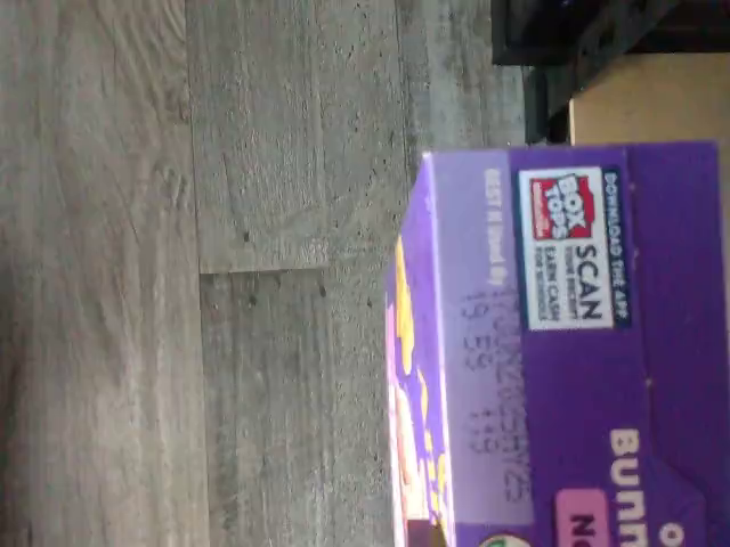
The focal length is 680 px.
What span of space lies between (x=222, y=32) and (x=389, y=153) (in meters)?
0.14

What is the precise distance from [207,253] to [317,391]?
0.12 metres

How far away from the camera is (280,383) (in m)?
0.45

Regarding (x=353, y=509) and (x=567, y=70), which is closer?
(x=567, y=70)

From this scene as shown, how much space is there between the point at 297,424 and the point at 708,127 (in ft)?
1.02

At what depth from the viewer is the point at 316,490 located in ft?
1.47

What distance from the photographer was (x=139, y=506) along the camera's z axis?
1.434 ft

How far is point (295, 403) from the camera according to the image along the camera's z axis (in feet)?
1.48

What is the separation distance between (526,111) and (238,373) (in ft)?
0.86

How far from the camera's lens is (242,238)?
455 millimetres

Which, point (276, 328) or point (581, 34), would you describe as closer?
point (581, 34)

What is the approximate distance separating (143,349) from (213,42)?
20.8 cm

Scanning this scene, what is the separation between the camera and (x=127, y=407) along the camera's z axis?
1.447 feet

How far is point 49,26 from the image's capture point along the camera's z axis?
45.2cm

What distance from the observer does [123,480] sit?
1.436 ft

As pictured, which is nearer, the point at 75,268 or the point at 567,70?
the point at 567,70

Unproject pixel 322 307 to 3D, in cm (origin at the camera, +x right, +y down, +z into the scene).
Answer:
(-3.5, 1.4, 45.6)

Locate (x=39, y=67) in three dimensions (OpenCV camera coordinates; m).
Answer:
(-0.218, -0.142, 0.450)

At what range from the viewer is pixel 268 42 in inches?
18.28

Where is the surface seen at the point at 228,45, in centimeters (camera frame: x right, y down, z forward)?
(-9.8, -16.1, 46.2)

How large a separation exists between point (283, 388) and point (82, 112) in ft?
0.73
